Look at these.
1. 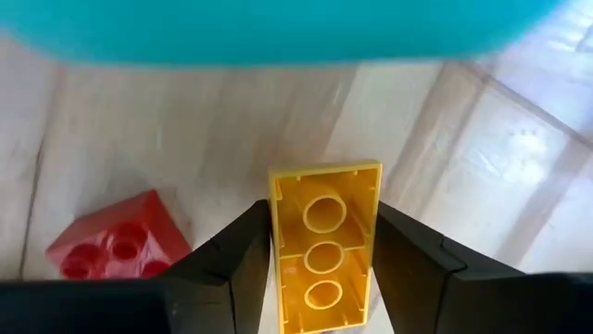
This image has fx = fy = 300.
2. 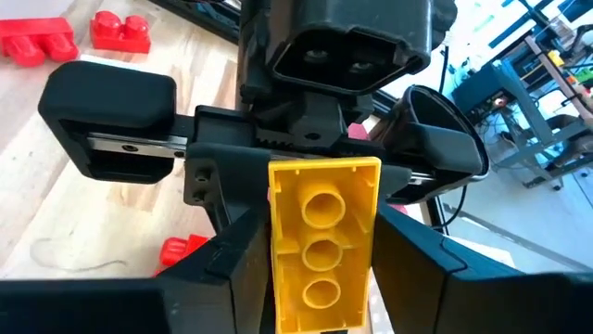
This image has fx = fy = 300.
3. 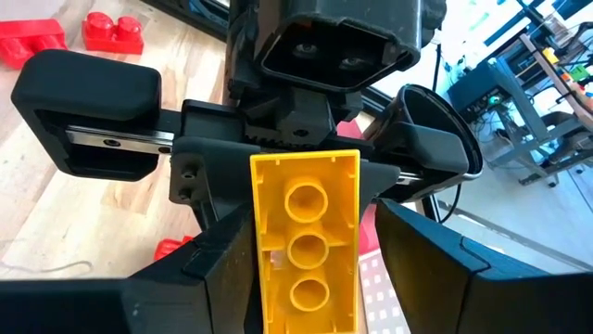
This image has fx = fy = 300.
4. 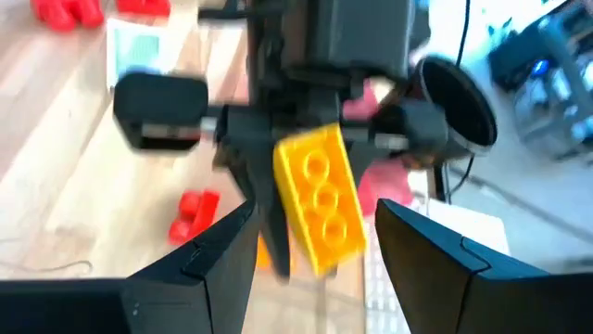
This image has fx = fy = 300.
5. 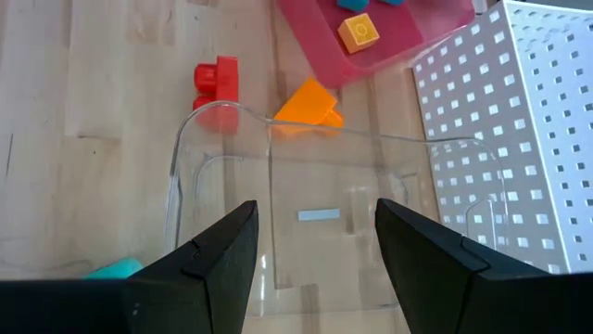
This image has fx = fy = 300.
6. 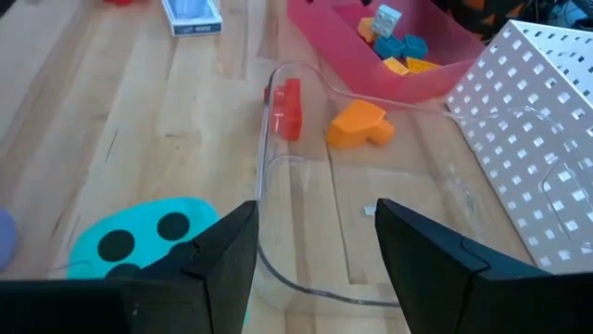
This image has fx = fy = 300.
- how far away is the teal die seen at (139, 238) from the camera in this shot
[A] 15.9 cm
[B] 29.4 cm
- [A]
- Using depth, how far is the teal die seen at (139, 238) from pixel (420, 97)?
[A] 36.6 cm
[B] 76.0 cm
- [A]
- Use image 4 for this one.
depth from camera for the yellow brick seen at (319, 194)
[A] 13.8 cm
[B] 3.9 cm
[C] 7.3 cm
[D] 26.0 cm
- [A]
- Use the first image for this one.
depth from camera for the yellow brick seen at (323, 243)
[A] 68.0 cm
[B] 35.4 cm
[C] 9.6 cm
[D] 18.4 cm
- [C]
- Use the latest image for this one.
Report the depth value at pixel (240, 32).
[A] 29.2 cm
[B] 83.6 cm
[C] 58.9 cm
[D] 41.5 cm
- [D]
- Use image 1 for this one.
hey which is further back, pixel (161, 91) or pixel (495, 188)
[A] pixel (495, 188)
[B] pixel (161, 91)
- [A]
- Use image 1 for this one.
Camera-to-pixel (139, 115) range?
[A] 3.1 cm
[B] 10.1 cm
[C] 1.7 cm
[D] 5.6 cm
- [B]
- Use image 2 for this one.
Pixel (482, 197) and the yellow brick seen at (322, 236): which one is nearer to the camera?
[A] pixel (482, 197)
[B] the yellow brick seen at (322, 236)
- [B]
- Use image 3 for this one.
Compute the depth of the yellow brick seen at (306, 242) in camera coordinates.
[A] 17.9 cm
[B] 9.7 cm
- [B]
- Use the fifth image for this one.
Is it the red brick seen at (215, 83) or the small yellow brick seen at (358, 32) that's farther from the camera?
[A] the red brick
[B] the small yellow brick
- [B]
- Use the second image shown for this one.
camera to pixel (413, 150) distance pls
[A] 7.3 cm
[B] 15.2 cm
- [B]
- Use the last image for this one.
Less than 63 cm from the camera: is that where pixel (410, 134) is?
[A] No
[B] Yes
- [B]
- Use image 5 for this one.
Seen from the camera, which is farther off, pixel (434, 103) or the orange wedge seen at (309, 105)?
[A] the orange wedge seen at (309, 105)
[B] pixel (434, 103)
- [B]
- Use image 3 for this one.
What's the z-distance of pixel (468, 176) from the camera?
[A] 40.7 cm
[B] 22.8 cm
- [A]
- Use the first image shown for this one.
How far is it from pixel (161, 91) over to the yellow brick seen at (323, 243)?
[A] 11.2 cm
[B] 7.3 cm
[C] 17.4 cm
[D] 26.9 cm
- [B]
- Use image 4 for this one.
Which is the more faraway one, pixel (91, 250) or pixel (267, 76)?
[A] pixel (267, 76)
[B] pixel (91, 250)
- [B]
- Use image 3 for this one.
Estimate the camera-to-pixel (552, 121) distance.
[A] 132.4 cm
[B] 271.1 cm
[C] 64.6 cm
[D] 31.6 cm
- [B]
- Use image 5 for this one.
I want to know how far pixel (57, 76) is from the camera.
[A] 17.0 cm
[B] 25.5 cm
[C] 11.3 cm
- [B]
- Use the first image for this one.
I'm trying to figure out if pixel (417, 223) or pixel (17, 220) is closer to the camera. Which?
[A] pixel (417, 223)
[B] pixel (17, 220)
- [A]
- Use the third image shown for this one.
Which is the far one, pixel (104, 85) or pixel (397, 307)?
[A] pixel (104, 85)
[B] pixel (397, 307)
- [B]
